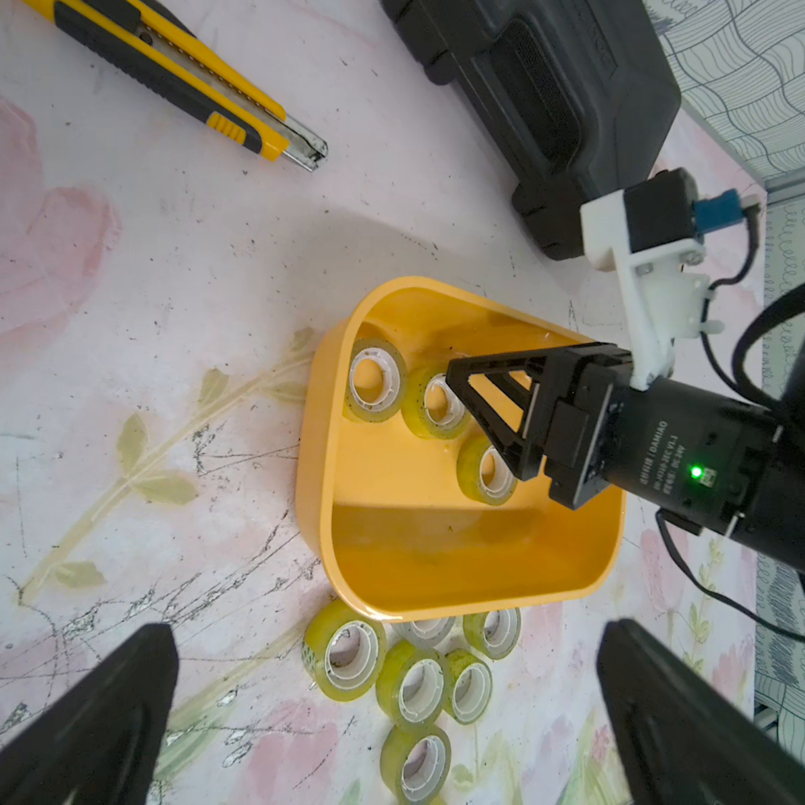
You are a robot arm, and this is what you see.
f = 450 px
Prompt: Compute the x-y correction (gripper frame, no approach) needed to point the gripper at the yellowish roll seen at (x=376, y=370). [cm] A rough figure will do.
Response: In the end effector's frame, pointing the fingers straight at the yellowish roll seen at (x=376, y=370) calls for a shift of 1 centimeter left and 3 centimeters down.

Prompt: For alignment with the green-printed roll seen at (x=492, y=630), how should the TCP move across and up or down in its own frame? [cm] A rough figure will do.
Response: The in-plane displacement from the gripper axis to the green-printed roll seen at (x=492, y=630) amounts to 8 centimeters right and 21 centimeters down.

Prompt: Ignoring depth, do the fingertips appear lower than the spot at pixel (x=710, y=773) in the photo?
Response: No.

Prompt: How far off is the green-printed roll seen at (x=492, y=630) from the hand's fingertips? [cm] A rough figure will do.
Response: The green-printed roll seen at (x=492, y=630) is 28 centimeters away.

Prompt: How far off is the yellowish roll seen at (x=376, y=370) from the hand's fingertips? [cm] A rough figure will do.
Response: The yellowish roll seen at (x=376, y=370) is 20 centimeters away.

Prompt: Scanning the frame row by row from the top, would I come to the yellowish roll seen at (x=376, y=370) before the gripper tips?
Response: Yes.

